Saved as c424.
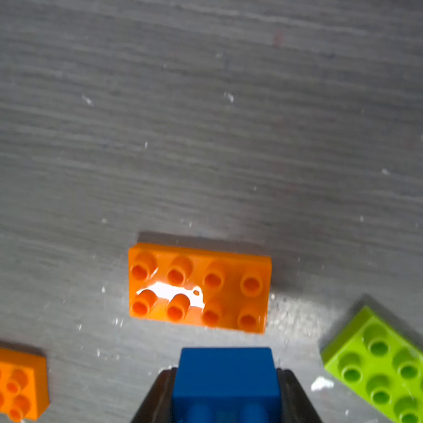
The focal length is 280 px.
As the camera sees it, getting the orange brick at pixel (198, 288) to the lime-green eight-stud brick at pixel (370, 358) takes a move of 74 mm to the right, 28 mm down and 2 mm back.
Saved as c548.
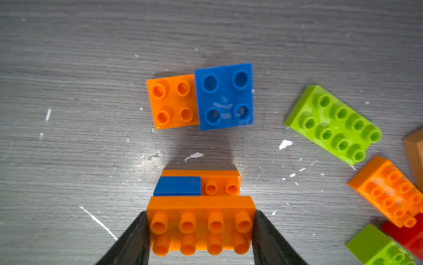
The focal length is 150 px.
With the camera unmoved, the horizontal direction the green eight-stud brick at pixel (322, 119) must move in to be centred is left.
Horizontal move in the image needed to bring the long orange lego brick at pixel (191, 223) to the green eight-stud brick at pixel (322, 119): right.
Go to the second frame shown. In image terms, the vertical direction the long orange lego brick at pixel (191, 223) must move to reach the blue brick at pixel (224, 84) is up.
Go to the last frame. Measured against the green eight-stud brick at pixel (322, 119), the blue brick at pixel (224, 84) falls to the left in the image.
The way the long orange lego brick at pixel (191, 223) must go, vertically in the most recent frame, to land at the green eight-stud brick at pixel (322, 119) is up.
